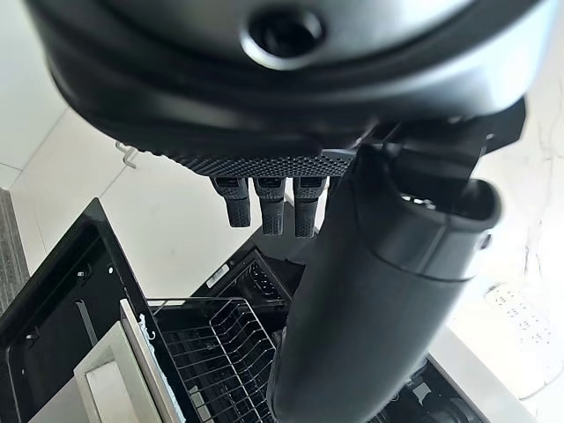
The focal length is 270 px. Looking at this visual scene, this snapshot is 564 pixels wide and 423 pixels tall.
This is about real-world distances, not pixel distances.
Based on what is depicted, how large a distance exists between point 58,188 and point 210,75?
99.1 cm

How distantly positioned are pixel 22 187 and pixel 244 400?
0.986 meters

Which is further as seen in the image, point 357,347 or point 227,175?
point 227,175

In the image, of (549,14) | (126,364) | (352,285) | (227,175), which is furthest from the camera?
(126,364)

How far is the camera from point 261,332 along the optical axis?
1.544 ft

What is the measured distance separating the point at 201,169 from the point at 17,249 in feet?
3.389

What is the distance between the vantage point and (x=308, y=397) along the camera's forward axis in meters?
0.083

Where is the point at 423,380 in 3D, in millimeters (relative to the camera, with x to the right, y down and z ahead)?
(163, 199, 333)

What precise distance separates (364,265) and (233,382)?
50.7 centimetres

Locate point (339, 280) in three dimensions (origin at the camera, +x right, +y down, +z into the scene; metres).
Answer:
(0.011, 0.015, 0.066)

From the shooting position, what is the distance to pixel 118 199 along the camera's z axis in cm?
65.4

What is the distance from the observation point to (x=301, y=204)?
0.154 meters

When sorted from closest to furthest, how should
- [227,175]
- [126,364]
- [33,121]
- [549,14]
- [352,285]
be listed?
[549,14] < [352,285] < [227,175] < [126,364] < [33,121]

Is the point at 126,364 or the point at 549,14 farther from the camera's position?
the point at 126,364

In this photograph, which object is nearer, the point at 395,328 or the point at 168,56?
the point at 168,56

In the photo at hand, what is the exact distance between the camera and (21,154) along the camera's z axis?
2.818ft

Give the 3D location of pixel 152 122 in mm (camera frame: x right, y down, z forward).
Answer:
(-27, -19, 50)

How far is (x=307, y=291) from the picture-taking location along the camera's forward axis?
0.077 m

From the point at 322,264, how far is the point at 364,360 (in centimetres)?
2.8

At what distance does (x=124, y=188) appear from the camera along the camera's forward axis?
654 mm

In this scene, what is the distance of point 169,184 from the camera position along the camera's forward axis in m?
0.598

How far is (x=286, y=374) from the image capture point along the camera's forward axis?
0.087 meters

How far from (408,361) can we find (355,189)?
0.157 ft
